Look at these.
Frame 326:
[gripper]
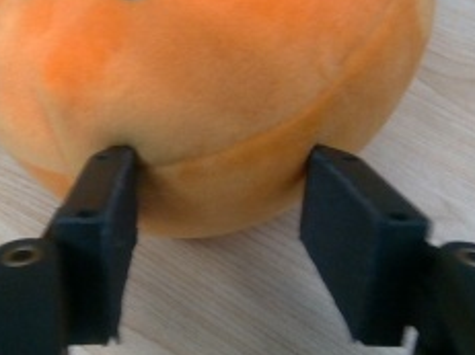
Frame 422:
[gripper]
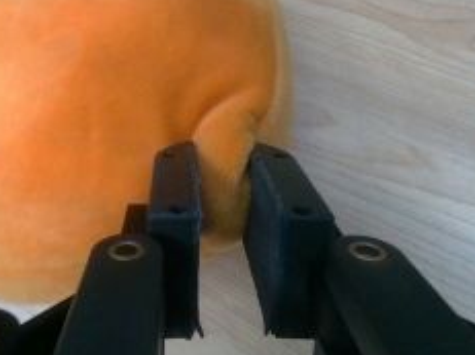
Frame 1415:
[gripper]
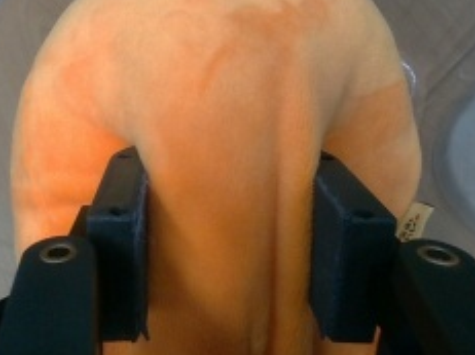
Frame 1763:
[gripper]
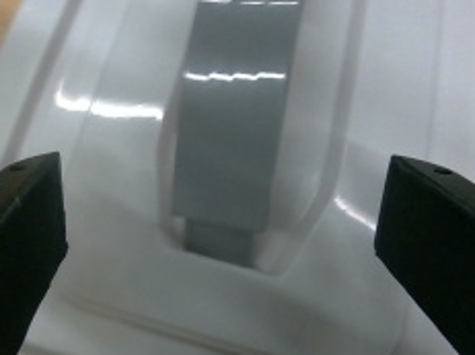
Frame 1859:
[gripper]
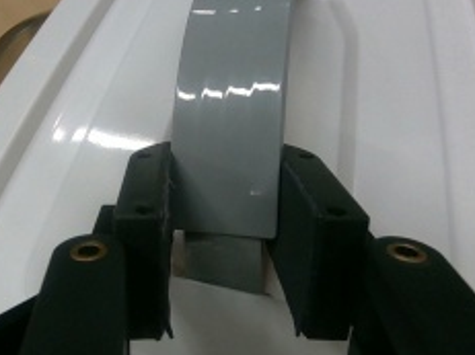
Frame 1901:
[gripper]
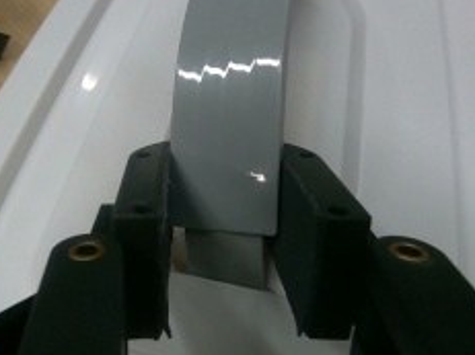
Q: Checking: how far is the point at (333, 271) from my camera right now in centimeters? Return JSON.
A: {"value_cm": 7.9}
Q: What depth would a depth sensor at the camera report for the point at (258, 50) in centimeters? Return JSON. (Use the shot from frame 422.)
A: {"value_cm": 13.6}
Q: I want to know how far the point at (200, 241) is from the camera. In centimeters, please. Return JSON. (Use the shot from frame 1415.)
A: {"value_cm": 8.7}
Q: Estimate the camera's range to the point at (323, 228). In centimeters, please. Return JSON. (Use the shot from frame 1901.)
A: {"value_cm": 7.7}
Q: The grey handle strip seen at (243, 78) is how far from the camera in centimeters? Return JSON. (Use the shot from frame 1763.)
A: {"value_cm": 10.0}
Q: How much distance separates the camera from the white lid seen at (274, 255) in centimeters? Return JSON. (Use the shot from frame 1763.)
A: {"value_cm": 13.3}
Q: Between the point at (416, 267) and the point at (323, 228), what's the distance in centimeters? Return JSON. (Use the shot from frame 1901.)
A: {"value_cm": 1.4}
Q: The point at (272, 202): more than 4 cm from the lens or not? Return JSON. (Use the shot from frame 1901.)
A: {"value": true}
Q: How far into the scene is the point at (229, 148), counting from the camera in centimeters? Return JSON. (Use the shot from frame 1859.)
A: {"value_cm": 9.0}
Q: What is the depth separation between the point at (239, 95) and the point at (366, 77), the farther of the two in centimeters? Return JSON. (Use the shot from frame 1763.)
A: {"value_cm": 5.3}
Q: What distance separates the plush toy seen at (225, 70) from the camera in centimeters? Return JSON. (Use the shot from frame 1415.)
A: {"value_cm": 8.7}
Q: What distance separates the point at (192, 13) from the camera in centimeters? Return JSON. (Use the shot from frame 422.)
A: {"value_cm": 12.4}
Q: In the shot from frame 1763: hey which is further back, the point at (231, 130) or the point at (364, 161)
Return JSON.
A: {"value": "point at (364, 161)"}
